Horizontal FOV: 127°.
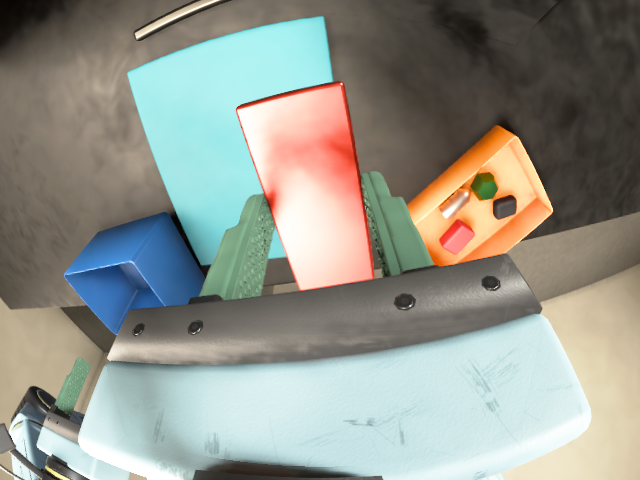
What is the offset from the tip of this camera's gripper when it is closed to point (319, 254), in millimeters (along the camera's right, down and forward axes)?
(2, 30, 17)

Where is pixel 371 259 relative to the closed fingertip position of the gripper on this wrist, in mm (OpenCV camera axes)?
(33, 33, 20)

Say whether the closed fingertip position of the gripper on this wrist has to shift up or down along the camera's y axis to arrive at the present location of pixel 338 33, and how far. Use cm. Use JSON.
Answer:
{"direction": "up", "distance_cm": 23.1}

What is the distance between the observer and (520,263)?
1.583 m

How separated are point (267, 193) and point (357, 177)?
4.6cm

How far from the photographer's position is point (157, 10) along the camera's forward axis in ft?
0.824

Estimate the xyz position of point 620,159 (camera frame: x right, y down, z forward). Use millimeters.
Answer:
(638, -171, 355)

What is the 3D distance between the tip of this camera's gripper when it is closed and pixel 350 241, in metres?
0.032

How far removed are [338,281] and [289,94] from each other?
0.377 feet

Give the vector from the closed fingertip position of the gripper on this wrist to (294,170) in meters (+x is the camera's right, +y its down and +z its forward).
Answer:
(-0.010, -0.012, -0.016)

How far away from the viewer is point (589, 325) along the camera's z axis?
1514 millimetres

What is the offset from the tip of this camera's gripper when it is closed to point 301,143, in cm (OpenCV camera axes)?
(-0.6, -2.3, -2.4)

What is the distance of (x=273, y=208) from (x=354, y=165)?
0.047 metres

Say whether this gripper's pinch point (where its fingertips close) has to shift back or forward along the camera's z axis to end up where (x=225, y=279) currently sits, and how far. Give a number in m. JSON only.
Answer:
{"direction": "back", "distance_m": 0.054}

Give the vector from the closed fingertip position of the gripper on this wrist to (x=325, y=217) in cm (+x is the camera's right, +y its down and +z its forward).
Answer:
(0.5, 1.0, 0.1)

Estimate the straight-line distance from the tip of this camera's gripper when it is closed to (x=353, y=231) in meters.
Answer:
0.028

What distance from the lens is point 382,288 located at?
6.4cm

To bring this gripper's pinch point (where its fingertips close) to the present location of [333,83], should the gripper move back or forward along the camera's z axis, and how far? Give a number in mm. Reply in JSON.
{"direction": "back", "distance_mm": 40}

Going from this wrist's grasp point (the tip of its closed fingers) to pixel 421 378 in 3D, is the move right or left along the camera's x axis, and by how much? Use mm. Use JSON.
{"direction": "right", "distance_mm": 20}

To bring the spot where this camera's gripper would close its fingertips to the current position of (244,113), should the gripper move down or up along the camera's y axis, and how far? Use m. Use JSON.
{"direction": "up", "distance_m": 0.035}
